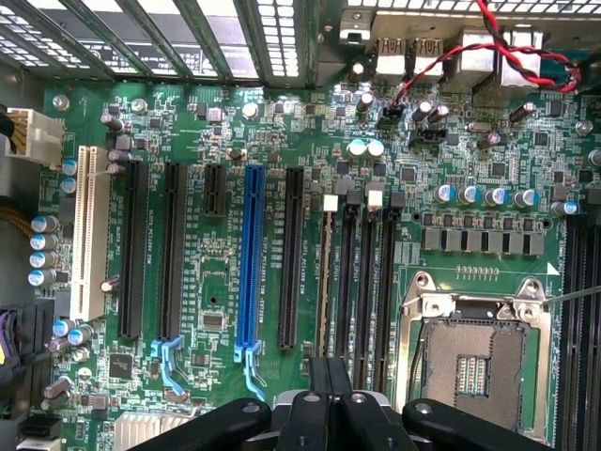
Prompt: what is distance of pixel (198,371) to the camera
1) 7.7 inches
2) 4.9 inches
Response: 1

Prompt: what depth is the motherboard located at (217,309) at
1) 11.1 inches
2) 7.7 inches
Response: 2

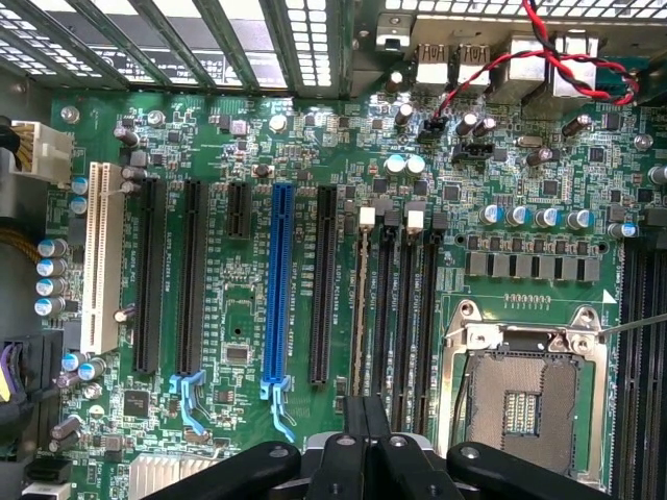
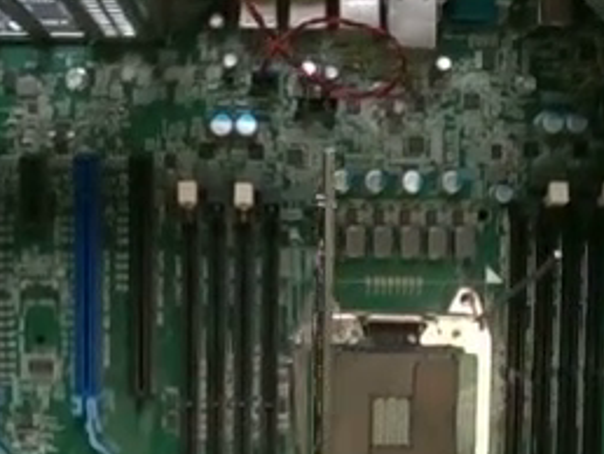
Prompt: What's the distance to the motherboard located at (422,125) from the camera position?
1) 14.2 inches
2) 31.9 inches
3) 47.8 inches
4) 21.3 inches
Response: 1

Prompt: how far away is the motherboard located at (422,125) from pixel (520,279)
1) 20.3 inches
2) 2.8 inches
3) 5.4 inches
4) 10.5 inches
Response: 2

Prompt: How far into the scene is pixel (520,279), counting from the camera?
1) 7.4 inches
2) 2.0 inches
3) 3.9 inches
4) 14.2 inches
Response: 4

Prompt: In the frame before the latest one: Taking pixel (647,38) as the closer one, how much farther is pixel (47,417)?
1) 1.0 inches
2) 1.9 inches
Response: 1

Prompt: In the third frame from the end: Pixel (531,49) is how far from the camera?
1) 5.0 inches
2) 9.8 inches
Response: 1

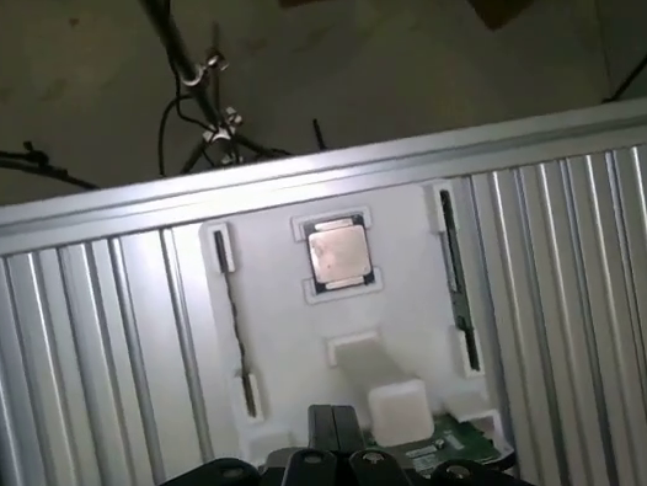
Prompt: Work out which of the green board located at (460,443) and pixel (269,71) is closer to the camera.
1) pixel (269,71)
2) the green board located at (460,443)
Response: 2

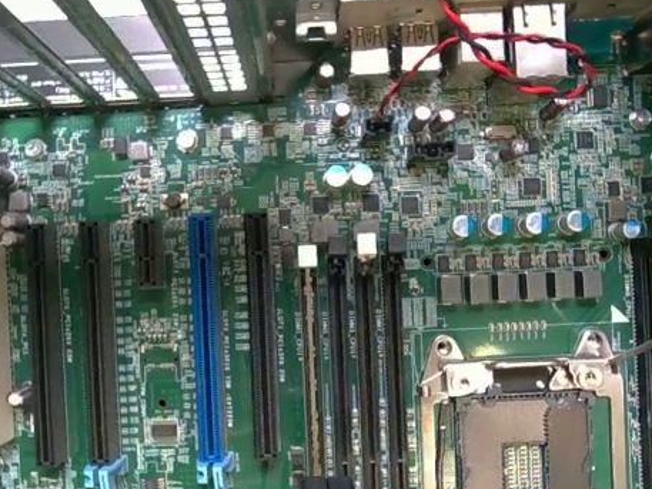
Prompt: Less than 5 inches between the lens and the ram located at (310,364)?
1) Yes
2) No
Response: 2

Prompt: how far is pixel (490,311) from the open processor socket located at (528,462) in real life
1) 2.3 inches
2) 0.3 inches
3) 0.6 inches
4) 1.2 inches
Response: 1

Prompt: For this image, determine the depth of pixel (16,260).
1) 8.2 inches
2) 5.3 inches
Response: 1

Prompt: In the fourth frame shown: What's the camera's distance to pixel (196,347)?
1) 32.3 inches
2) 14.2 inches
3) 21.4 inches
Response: 2

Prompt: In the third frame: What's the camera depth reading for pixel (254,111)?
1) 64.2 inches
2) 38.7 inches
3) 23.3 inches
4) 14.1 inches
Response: 4

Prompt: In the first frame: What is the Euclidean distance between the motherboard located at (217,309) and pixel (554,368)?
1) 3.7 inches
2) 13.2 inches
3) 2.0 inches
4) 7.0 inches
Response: 4

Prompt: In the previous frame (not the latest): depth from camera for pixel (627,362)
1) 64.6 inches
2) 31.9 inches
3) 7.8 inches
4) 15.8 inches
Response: 4

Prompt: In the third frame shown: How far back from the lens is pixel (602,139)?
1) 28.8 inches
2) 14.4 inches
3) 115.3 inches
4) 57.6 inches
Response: 2

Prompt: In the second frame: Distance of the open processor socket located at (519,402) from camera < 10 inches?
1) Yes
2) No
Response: 1

